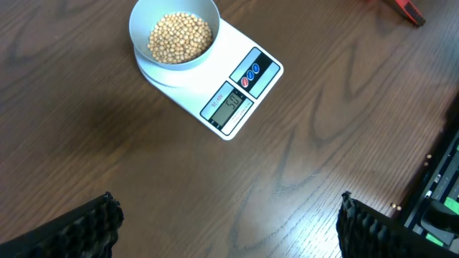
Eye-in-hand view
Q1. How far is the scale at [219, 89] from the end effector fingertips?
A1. 10.9 in

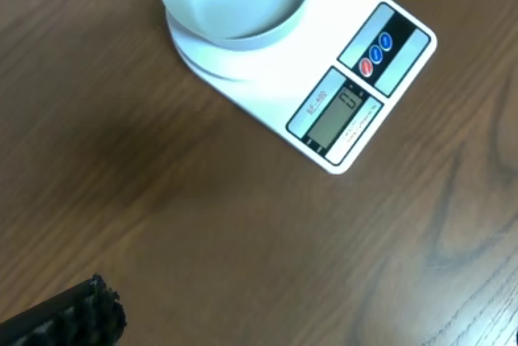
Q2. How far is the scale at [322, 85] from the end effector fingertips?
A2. 11.2 in

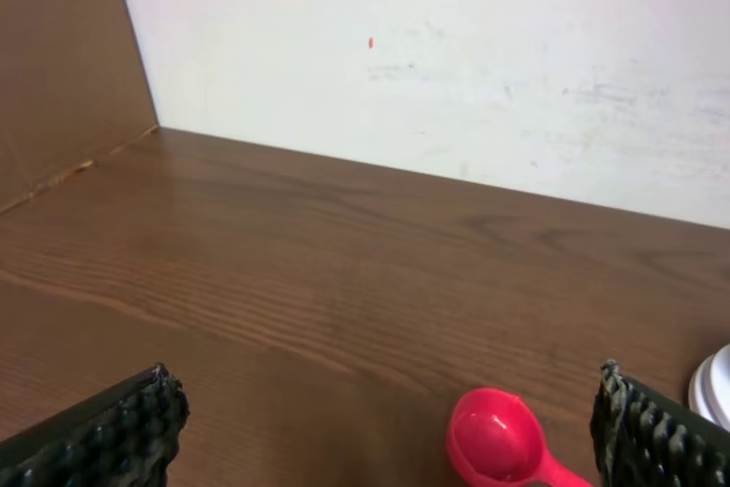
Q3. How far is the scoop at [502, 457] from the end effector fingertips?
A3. 9.7 in

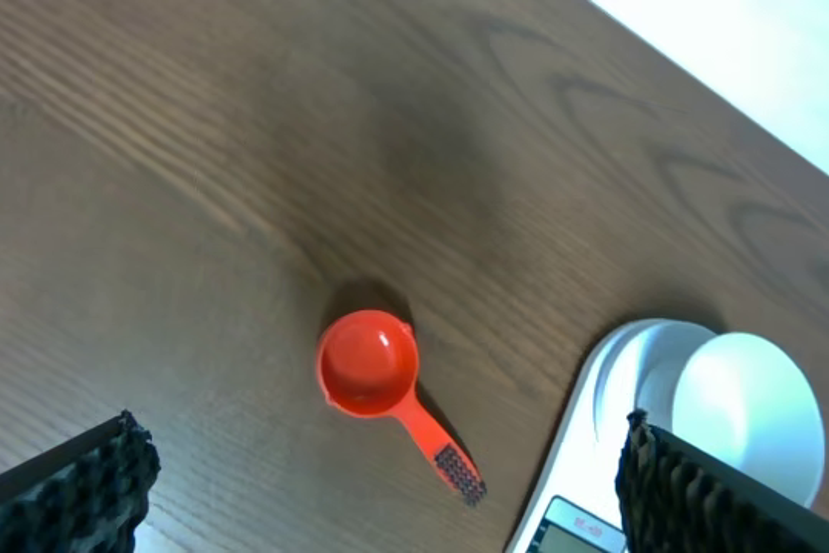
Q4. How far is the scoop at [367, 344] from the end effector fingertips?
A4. 9.1 in

